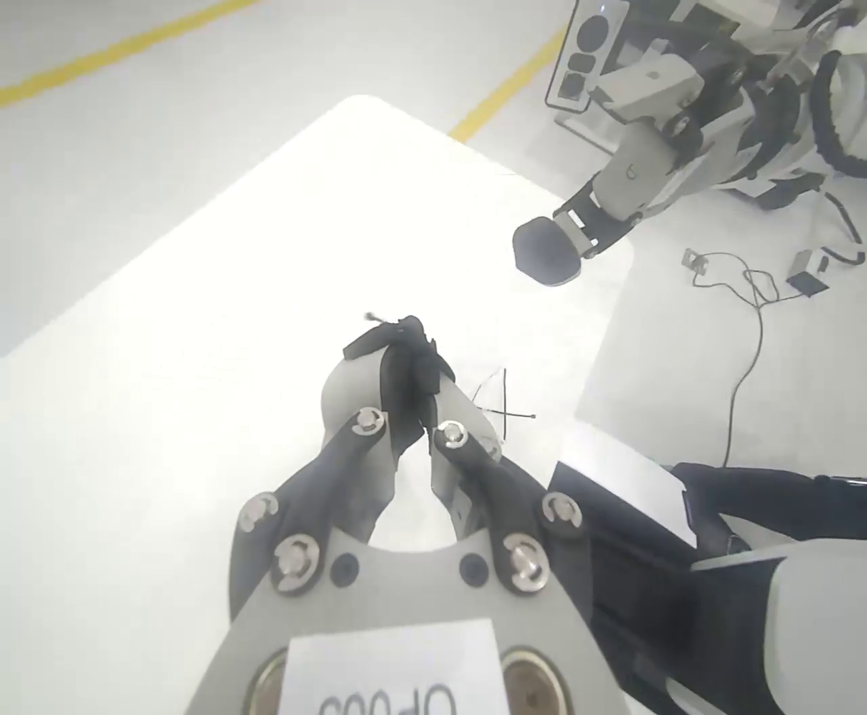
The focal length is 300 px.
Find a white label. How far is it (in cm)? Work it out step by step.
Pixel: (391, 666)
Edge pixels: (284, 666), (500, 666)
Apparent size = 500 - 284 = 216 px
True size ~ 3.4 cm
Depth = focal length * true size / apparent size = 300 * 3.4 / 216 = 4.7 cm
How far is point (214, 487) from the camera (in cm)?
31.4
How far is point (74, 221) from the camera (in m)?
1.120
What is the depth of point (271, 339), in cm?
37.7
